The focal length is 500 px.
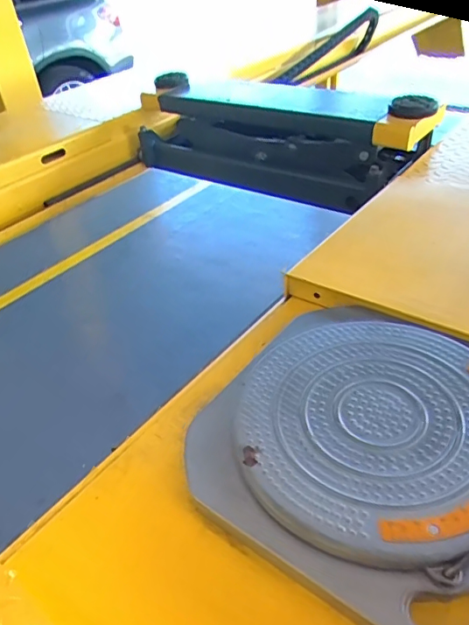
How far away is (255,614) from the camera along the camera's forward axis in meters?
0.470

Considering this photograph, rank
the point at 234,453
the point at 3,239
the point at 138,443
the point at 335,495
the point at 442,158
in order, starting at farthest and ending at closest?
1. the point at 3,239
2. the point at 442,158
3. the point at 138,443
4. the point at 234,453
5. the point at 335,495

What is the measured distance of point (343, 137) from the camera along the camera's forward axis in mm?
1202

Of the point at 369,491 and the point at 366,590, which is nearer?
the point at 366,590

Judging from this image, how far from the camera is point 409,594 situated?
17.57 inches

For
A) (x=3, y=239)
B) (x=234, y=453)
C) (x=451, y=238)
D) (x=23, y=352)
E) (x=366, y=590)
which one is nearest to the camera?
(x=366, y=590)

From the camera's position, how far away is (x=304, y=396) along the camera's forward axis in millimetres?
609

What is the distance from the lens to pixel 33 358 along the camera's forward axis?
2509mm

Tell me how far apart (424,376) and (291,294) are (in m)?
0.290

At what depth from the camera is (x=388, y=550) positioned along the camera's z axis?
0.461m

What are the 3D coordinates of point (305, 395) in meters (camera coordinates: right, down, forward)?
(0.087, 0.101, 0.610)

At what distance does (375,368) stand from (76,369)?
7.071 feet

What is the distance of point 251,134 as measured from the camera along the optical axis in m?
1.390

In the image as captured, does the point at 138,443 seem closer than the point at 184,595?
No

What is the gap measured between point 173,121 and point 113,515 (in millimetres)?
1314

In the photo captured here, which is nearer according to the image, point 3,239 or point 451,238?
point 451,238

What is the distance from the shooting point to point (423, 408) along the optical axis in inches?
22.75

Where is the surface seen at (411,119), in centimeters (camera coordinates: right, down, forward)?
(39.9, -43.4, 112.3)

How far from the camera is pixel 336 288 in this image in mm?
782

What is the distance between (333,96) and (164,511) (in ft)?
4.018

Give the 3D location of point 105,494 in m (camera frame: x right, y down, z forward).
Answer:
(-0.151, 0.213, 0.584)

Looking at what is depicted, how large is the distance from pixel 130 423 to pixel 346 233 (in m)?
1.926

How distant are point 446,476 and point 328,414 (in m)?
0.139
